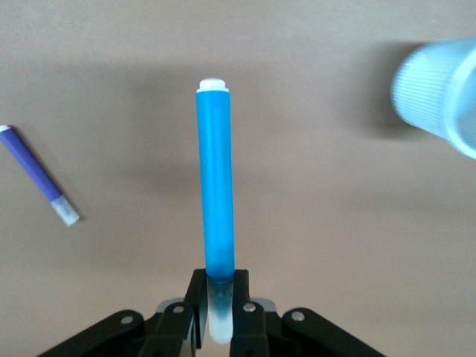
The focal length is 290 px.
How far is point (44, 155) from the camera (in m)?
0.33
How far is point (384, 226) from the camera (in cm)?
34.3
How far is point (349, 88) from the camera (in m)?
0.28
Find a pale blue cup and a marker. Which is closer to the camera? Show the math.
Pale blue cup: pixel (433, 87), depth ≈ 20.9 cm
Marker: pixel (212, 93), depth ≈ 12.2 cm
Comparison: 12.2 < 20.9
Closer to the camera: marker
